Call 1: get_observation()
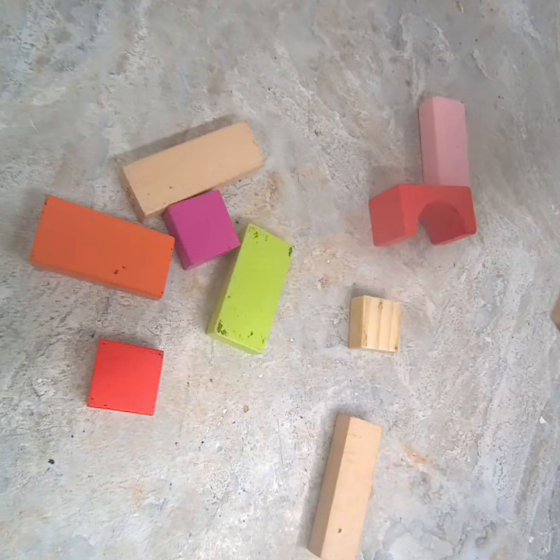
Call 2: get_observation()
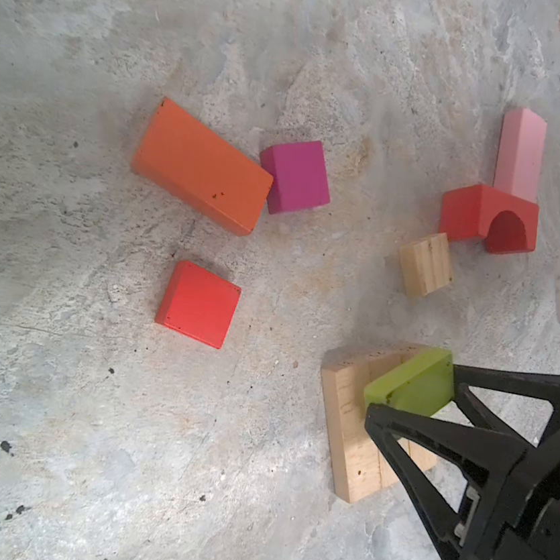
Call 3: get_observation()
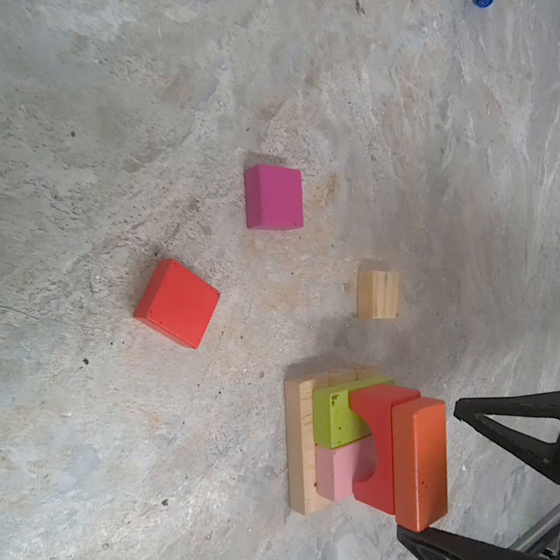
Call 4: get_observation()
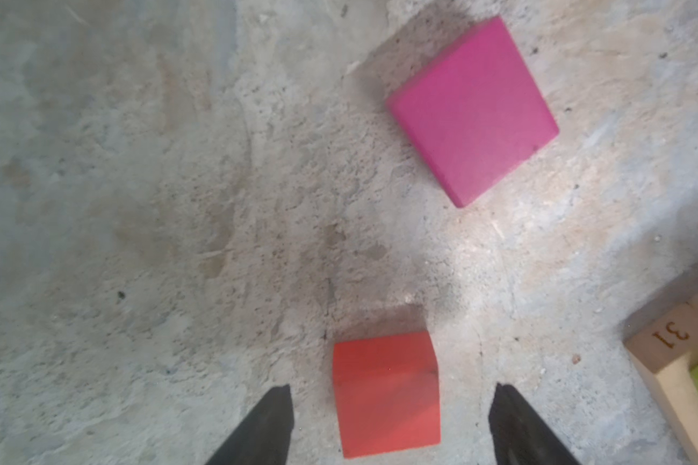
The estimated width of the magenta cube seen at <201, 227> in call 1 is 3 cm.
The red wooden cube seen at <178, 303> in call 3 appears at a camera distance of 21 cm.
